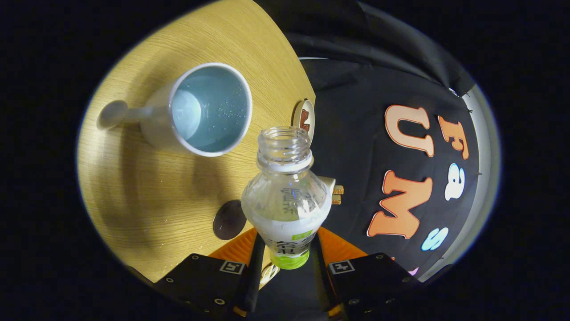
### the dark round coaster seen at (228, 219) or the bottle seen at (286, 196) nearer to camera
bottle

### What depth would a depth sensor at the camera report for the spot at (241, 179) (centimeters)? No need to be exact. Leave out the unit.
24

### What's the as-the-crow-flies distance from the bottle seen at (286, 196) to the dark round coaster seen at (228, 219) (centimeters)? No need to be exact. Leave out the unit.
20

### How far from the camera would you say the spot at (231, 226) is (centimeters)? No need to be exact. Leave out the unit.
23

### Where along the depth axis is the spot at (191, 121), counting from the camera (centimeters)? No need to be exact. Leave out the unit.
12

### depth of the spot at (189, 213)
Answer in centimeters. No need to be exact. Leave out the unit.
14

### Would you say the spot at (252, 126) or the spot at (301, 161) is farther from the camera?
spot at (252, 126)

